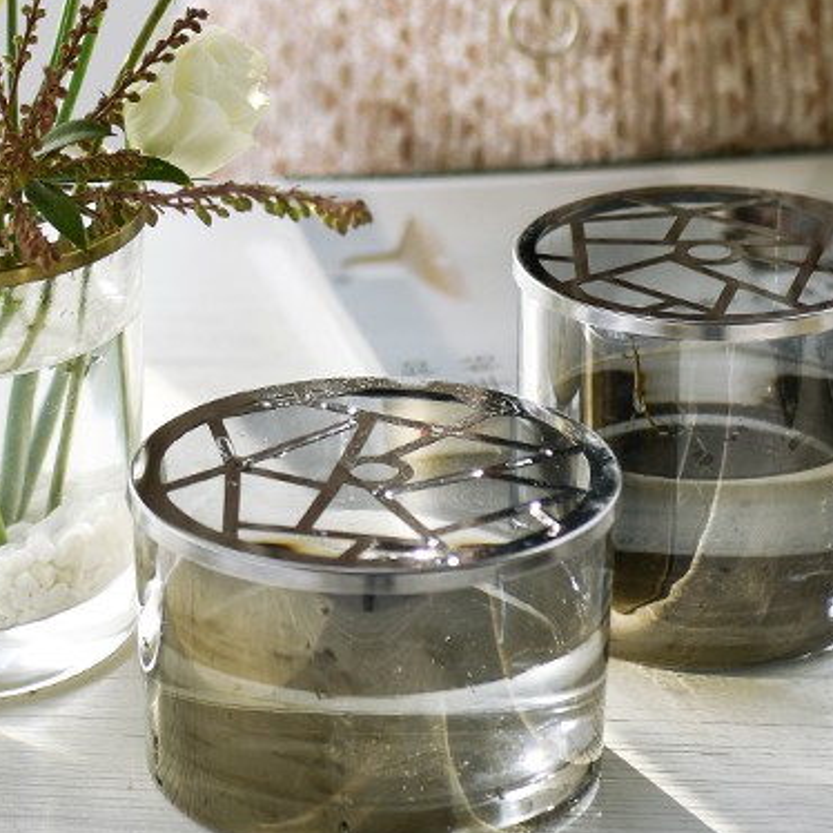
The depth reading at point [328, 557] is 984 millimetres.
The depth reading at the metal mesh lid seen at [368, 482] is 1025 millimetres.
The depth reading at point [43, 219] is 1041 millimetres.
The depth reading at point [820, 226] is 1150 millimetres.
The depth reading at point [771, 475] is 1083 millimetres.
